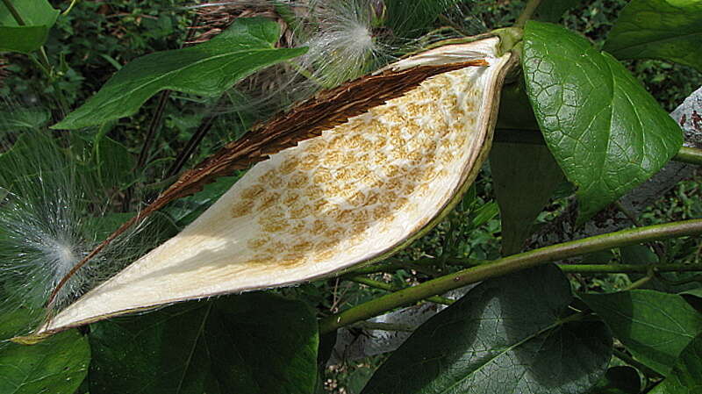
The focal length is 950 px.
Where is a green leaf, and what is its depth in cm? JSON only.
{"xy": [185, 72], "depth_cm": 21.2}
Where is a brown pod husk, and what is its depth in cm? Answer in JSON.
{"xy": [325, 191], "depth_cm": 22.1}
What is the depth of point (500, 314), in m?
0.223
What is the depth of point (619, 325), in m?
0.220
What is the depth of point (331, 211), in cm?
21.8
